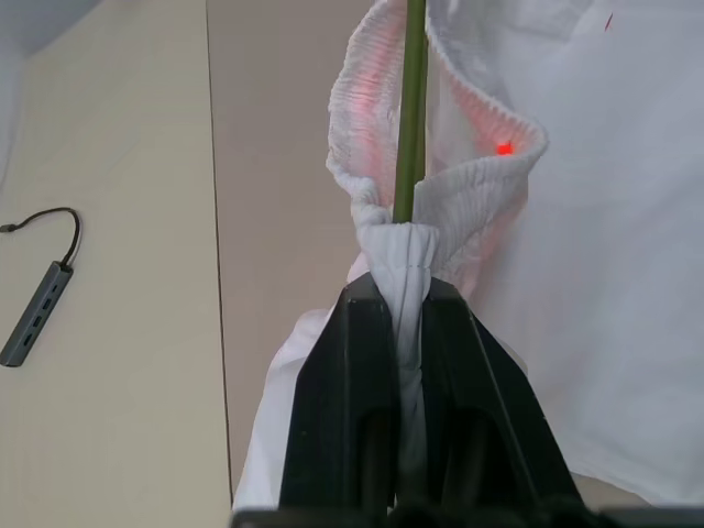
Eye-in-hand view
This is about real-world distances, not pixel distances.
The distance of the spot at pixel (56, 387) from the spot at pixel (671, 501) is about 18.5 inches.
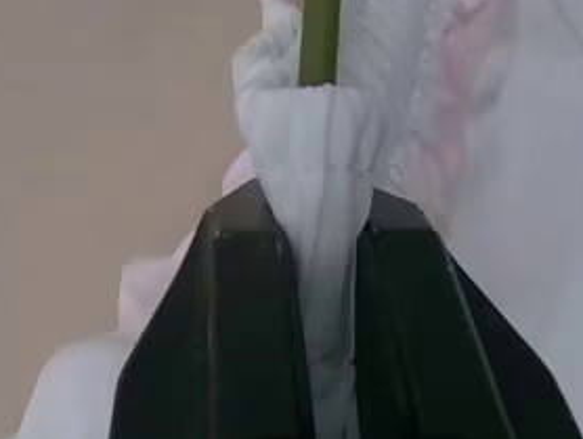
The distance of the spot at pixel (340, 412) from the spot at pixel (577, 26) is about 6.6 inches.
